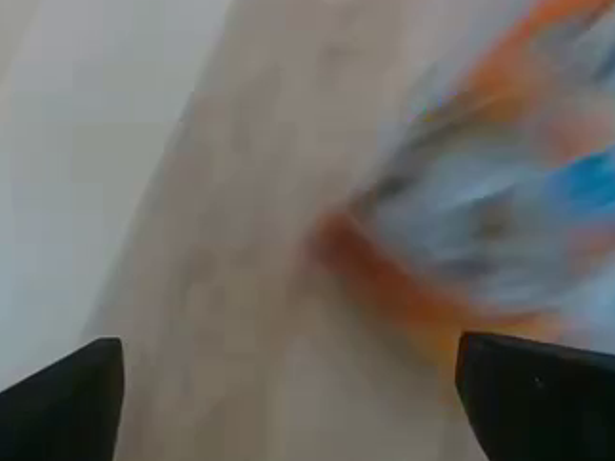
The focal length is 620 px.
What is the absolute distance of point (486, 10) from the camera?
21.3 cm

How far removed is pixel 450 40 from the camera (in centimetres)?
20.3

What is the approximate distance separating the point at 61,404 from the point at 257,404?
7.3cm

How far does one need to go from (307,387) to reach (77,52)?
0.335 ft

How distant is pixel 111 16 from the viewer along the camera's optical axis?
0.16 metres

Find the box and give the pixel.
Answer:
[608,195]

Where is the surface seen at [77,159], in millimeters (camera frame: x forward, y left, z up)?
(145, 56, 17)

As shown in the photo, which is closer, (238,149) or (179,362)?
(179,362)

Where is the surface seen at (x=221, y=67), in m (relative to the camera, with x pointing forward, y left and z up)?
(0.168, 0.024, 0.044)

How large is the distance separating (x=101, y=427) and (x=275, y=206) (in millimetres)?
83

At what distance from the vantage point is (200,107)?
16.1cm

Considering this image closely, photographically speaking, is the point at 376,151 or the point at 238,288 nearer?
the point at 238,288

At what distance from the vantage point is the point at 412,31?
19.8 centimetres

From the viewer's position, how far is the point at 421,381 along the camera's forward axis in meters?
0.17

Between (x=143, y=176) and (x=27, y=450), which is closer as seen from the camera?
(x=27, y=450)

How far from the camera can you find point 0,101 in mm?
141

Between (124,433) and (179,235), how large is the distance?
0.05 m

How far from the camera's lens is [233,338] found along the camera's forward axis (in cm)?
14.7
